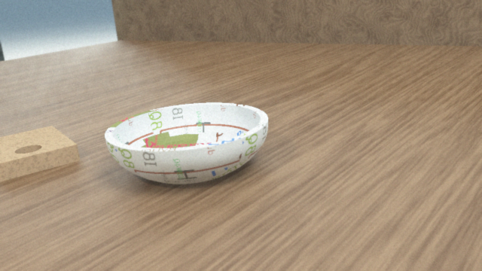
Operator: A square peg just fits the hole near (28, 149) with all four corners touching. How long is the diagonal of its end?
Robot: 1.6 cm
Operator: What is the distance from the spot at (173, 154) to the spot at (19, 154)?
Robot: 12.0 cm
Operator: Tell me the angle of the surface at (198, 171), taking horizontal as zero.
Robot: 55 deg
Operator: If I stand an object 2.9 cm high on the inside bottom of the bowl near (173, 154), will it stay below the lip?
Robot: no
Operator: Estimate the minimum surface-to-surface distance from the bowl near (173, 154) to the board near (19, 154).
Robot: 3.4 cm
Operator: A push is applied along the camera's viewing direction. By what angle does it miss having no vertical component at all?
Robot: 18 deg
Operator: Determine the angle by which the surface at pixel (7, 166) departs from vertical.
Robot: 0 deg
